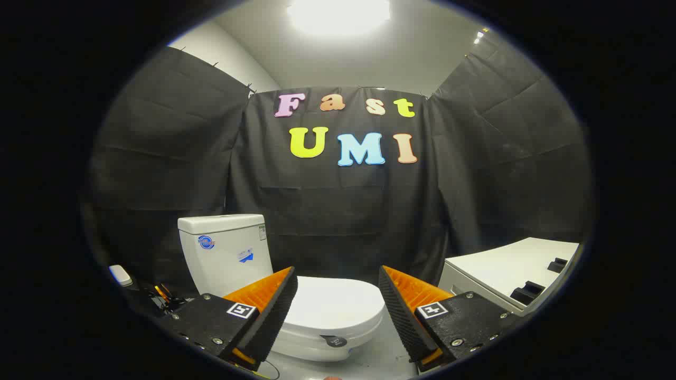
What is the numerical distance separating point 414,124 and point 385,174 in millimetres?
649

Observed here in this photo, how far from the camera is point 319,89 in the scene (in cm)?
150.8

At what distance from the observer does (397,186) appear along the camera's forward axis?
1.277 m

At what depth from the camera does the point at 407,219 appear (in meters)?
1.238

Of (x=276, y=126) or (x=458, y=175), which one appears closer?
(x=458, y=175)

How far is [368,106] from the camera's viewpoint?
1.430m

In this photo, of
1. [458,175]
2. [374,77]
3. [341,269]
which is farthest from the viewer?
[374,77]

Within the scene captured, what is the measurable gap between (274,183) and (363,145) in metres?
0.810

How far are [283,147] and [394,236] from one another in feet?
4.096

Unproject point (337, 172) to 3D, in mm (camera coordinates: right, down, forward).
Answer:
(-44, -186, 1322)

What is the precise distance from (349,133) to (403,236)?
1071mm

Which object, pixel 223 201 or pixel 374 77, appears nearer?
pixel 223 201

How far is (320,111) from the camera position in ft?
4.766

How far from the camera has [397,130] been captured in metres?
1.357

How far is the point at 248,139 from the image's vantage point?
1322mm

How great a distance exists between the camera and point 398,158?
4.287 ft

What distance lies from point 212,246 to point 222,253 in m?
0.048

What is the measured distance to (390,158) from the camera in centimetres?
131.5

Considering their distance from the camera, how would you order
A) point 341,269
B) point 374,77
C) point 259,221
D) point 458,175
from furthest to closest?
point 374,77 → point 341,269 → point 458,175 → point 259,221

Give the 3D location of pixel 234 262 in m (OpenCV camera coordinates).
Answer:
(-0.361, 0.266, 0.433)

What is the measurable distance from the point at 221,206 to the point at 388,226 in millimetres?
1381

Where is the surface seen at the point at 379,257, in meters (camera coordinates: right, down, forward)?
(0.291, 0.583, 1.224)

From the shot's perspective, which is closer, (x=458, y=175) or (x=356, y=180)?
(x=458, y=175)
